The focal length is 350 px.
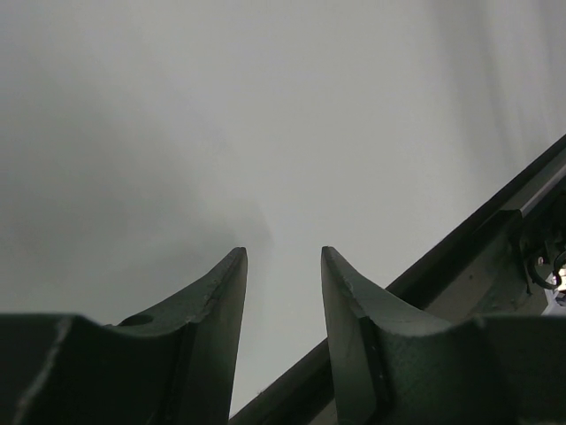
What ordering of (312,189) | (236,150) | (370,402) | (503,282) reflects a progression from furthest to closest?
1. (503,282)
2. (312,189)
3. (236,150)
4. (370,402)

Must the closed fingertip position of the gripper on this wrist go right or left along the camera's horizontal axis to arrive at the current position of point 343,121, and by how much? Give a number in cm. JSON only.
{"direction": "right", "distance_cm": 3.8}

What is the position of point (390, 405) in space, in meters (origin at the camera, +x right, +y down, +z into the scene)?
(0.018, 0.034, 0.061)

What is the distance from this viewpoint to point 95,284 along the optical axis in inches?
5.75

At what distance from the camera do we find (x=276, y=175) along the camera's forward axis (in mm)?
193

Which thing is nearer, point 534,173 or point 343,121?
point 343,121

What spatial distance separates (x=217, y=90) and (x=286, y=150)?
0.159ft

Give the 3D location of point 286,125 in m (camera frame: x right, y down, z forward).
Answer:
(0.000, -0.051, 0.196)

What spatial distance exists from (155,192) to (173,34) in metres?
0.07

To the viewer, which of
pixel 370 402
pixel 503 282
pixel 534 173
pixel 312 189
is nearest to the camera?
pixel 370 402

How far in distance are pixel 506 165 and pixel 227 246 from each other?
292mm

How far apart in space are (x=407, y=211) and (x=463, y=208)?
74 mm

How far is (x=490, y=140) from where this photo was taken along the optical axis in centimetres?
31.3

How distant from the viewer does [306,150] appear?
204 millimetres

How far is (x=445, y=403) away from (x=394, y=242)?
0.701ft

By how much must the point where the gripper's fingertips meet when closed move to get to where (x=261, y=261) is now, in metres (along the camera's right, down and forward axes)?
(-0.012, 0.008, 0.040)

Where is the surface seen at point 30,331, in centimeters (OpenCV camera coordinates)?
(-2.6, 1.2, 3.4)

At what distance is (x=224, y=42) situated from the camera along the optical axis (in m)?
0.17

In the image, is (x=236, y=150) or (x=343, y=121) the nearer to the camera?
(x=236, y=150)

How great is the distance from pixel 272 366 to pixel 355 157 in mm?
137

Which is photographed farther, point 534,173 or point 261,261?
point 534,173

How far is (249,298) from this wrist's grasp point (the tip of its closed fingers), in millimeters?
49

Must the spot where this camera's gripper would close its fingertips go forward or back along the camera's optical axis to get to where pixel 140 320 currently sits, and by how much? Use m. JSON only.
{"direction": "back", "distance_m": 0.075}

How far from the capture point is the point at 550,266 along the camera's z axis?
1.110 ft

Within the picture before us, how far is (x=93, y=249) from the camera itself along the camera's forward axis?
0.14 m

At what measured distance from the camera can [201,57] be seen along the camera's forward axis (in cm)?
16.8

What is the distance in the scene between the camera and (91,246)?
145mm
